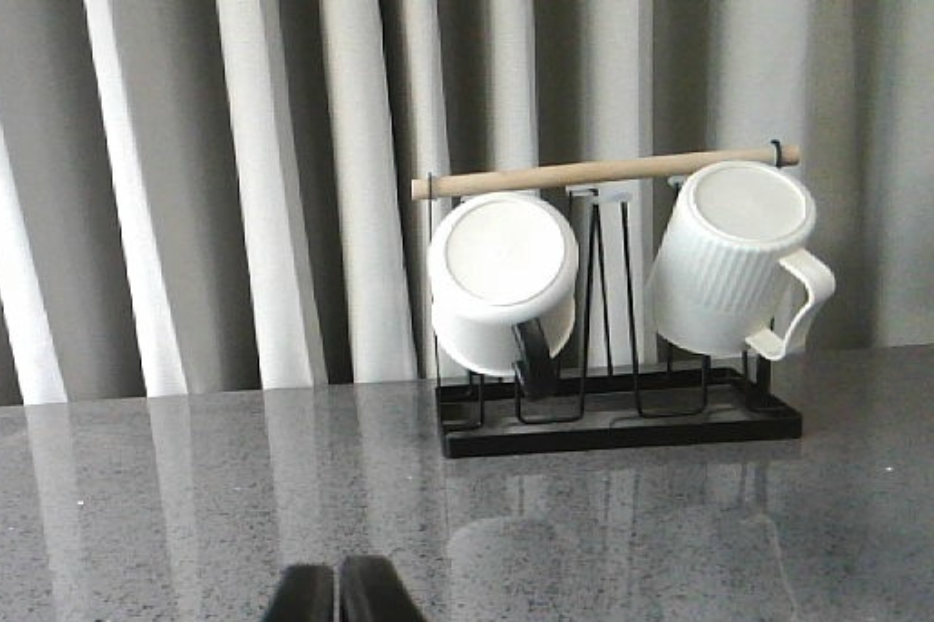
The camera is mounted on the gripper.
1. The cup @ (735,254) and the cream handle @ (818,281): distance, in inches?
1.8
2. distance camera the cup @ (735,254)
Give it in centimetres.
51.5
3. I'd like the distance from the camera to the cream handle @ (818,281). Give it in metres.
0.505
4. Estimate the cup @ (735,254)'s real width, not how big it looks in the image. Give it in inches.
3.9
